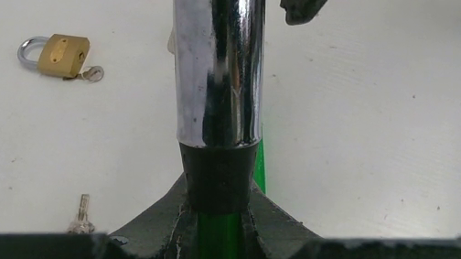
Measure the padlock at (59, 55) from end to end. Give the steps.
Real span ~ 7.6 cm
Edge pixels: (18, 50), (85, 59)
Apparent span = sqrt((85 - 18)**2 + (59 - 50)**2) = 68 px
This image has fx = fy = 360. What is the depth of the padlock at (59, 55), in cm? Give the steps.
Distance from the camera = focal length * real span / apparent span = 360 * 7.6 / 68 = 40.2 cm
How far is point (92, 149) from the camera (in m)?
0.34
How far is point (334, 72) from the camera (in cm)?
36.3
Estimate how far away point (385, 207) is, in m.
0.30
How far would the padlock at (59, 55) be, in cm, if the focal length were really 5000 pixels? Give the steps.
Distance from the camera = focal length * real span / apparent span = 5000 * 7.6 / 68 = 558.8 cm
